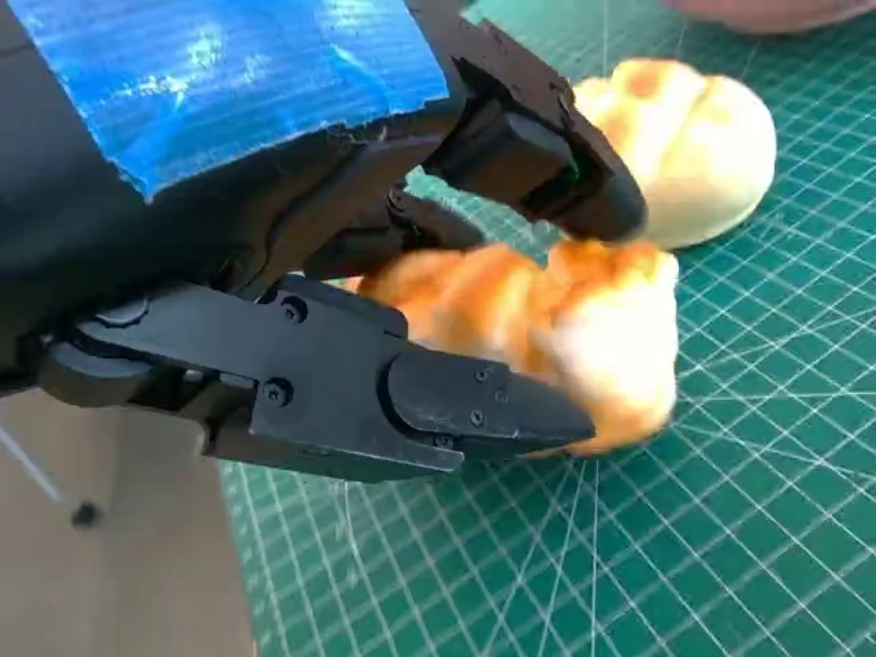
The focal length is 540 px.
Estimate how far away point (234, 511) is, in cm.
19.7
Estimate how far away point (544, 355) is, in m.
0.13
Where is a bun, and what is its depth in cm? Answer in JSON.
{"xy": [691, 149], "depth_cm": 17.0}
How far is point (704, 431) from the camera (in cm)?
14.8
